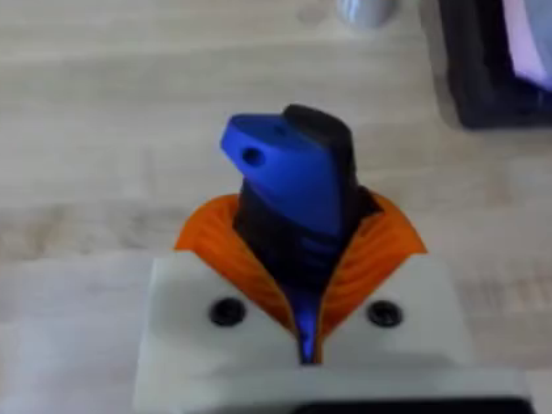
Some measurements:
Find the depth of point x=550, y=122. No need to be exact.
Answer:
approx. 447 millimeters
Tell me the distance between point x=539, y=298 and point x=39, y=387. No need to be exact.
Answer:
approx. 433 millimeters
If I'm looking through this camera, how far away is point x=13, y=308? No need to be exact.
Answer:
approx. 410 millimeters
Give me the range from the camera to point x=430, y=208. No need to be exact.
Answer:
approx. 451 millimeters
